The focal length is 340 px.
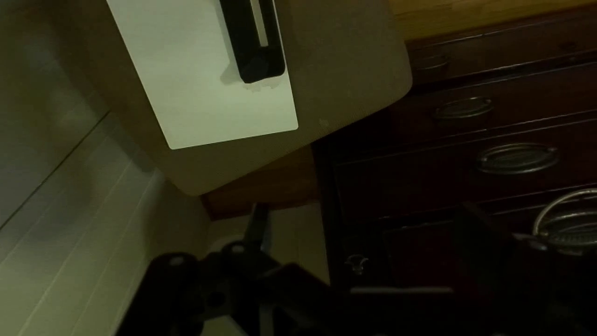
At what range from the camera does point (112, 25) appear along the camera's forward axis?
431mm

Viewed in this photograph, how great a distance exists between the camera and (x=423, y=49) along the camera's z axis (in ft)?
2.510

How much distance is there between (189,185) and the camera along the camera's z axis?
0.577 meters

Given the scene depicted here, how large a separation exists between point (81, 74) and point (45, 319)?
0.444 meters

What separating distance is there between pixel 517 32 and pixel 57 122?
0.933 metres

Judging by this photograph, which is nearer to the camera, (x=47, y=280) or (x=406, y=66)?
(x=406, y=66)

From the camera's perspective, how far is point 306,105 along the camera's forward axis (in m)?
0.495

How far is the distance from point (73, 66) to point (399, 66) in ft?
1.965

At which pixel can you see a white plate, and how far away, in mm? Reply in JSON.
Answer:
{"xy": [223, 112], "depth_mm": 490}

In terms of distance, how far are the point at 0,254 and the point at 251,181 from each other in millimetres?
750

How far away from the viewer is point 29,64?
0.547 metres

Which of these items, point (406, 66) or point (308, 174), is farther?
point (308, 174)

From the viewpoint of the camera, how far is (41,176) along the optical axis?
1.757ft

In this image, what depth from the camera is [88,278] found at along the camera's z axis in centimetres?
59.8

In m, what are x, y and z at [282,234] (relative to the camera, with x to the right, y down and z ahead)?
(-0.060, 0.213, 1.134)

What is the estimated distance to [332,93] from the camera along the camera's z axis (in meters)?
0.488

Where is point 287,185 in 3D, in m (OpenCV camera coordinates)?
(-0.046, 0.055, 1.172)

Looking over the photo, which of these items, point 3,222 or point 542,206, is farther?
point 3,222
